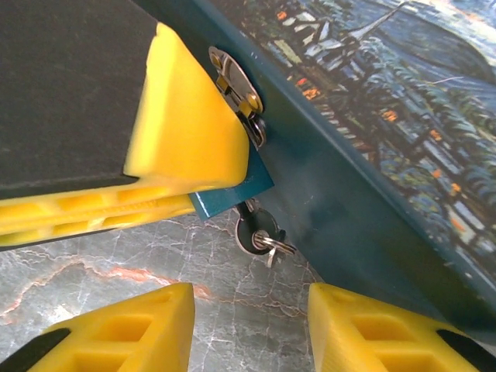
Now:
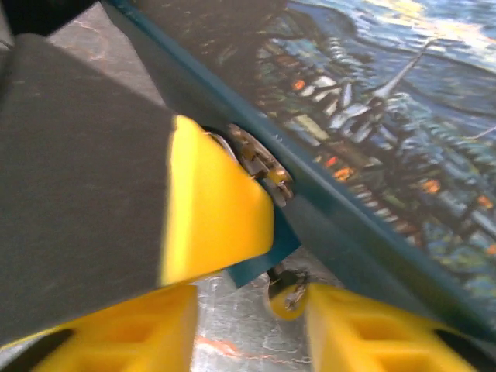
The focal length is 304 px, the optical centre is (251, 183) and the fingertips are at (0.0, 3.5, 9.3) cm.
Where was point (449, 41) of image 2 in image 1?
[422, 4]
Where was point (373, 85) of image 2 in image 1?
[349, 27]
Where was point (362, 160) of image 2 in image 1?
[329, 85]
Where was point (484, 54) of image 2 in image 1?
[451, 20]
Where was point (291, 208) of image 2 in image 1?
[265, 150]
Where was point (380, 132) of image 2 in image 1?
[350, 66]
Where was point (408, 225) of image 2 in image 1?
[363, 143]
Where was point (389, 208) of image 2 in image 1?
[348, 128]
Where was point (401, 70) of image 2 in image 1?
[377, 19]
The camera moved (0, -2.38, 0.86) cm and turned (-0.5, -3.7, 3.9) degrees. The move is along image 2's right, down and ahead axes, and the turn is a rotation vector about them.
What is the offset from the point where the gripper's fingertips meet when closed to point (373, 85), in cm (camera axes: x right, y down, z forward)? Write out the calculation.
In image 1: (349, 27)
Lens distortion: small
With the camera's turn undone = (349, 27) rotated by (0.5, 3.7, -3.9) degrees = (360, 13)
Disparity in y = 13 − 85 = -72 px
Pixels from centre = 13 − 183 = -170 px
Depth = (focal length × move down − pixels from centre × move ahead) ÷ disparity = (304 × (-2.38) − (-170) × 0.86) ÷ (-72) = (-723.52 − (-146.2)) ÷ (-72) = -577.32 ÷ (-72) = 8.0 cm
Right of the camera = (x − centre x) × depth ÷ focal length = (373 − 251) × 8.0 ÷ 304 = 3.2 cm
Down from the camera = (y − centre y) × depth ÷ focal length = (85 − 183) × 8.0 ÷ 304 = -2.6 cm
Offset = (right, down, depth) − fingertips = (3.2, -2.6, 8.0) − (0.0, 3.5, 9.3) = (3.2, -6.1, -1.3) cm
Between the fingers? no
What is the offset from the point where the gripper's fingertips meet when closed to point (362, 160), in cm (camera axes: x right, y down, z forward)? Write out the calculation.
In image 1: (329, 85)
Lens distortion: small
With the camera's turn undone = (329, 85) rotated by (0.5, 3.7, -3.9) degrees = (343, 74)
Disparity in y = 74 − 160 = -86 px
Pixels from centre = 74 − 183 = -109 px
Depth = (focal length × move down − pixels from centre × move ahead) ÷ disparity = (304 × (-2.38) − (-109) × 0.86) ÷ (-86) = (-723.52 − (-93.74)) ÷ (-86) = -629.78 ÷ (-86) = 7.3 cm
Right of the camera = (x − centre x) × depth ÷ focal length = (362 − 251) × 7.3 ÷ 304 = 2.7 cm
Down from the camera = (y − centre y) × depth ÷ focal length = (160 − 183) × 7.3 ÷ 304 = -0.6 cm
Offset = (right, down, depth) − fingertips = (2.7, -0.6, 7.3) − (0.0, 3.5, 9.3) = (2.7, -4.1, -2.0) cm
Between the fingers? no
